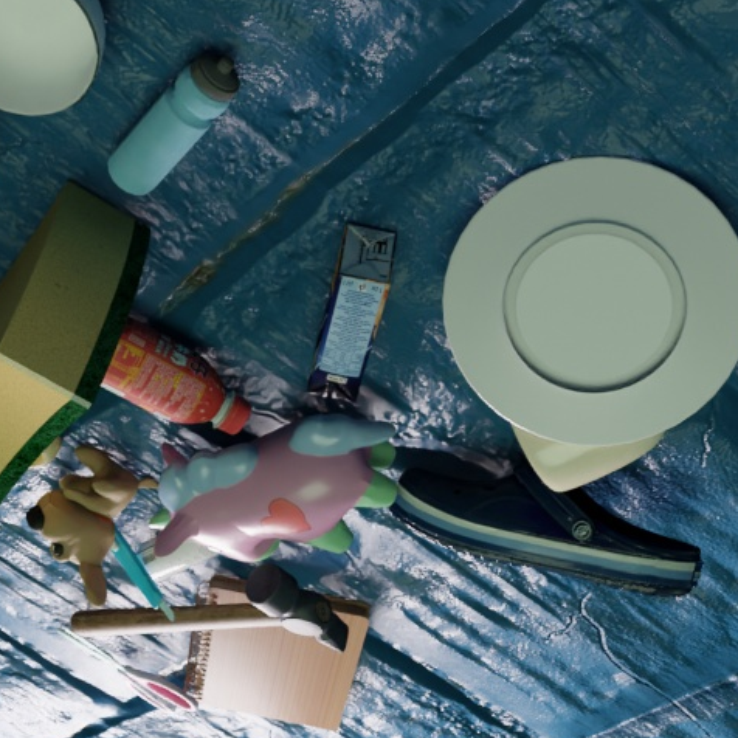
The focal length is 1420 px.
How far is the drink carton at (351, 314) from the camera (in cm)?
107.8
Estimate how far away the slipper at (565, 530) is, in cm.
117.3
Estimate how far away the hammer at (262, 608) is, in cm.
137.1
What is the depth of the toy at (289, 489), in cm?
120.3
